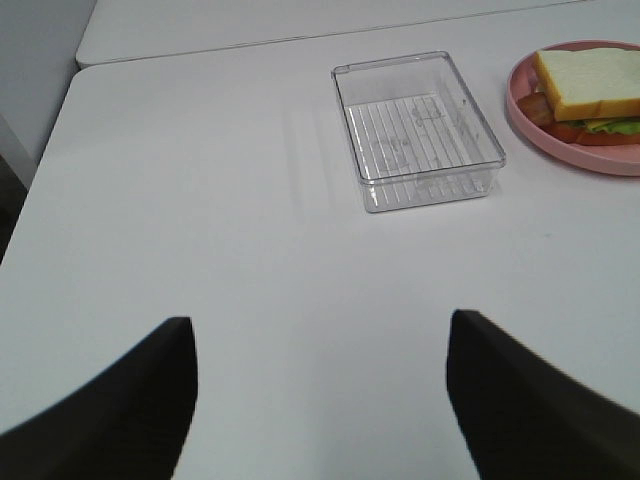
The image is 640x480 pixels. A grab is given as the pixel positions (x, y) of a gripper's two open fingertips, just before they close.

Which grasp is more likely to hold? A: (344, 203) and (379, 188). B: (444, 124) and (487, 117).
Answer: B

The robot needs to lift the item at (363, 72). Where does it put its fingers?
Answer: [[446, 129], [490, 121]]

